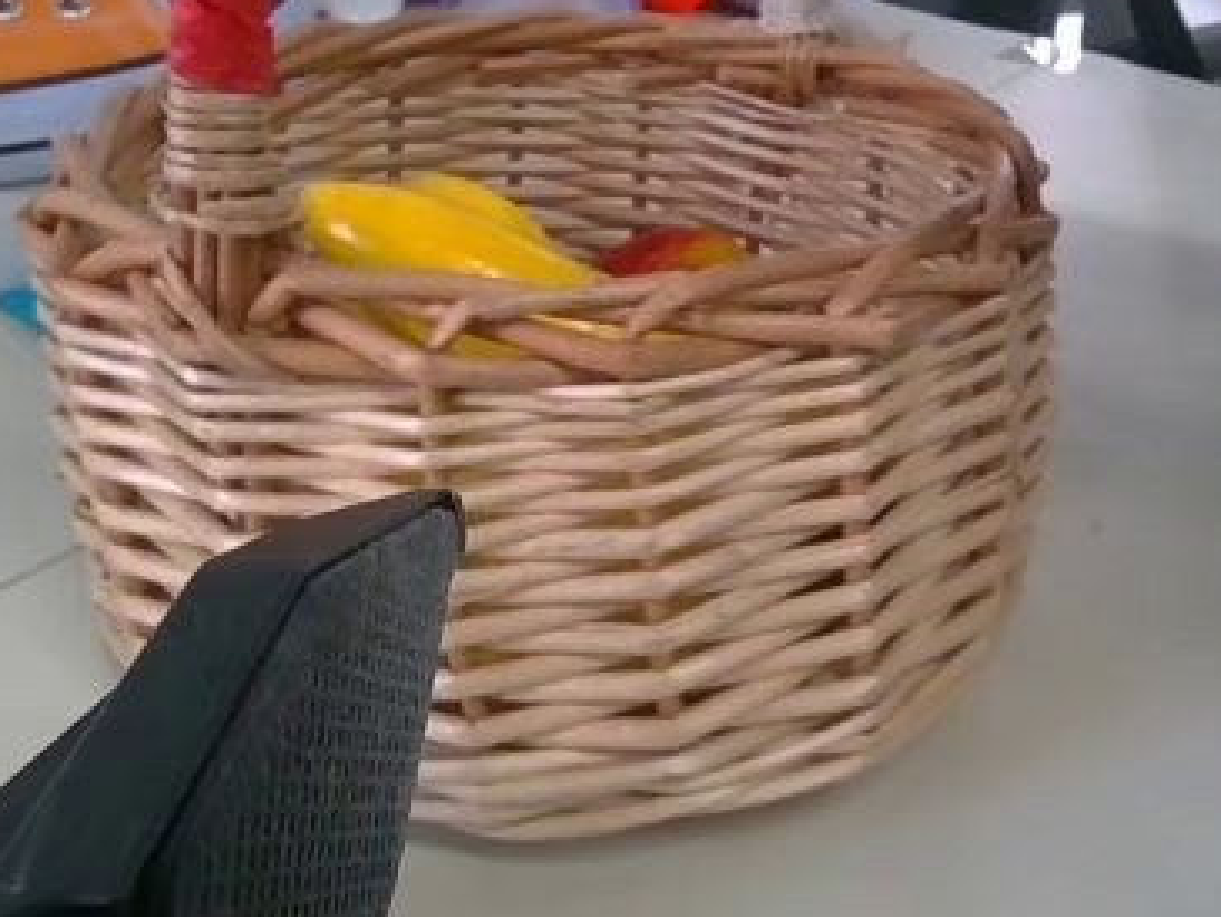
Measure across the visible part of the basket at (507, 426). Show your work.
Actual size ~ 17.1 cm
Opposite edges: (58, 426), (1045, 426)
Apparent size = 1045 - 58 = 987 px
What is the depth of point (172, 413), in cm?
19.8
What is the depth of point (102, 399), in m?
0.21
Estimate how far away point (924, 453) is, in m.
0.22
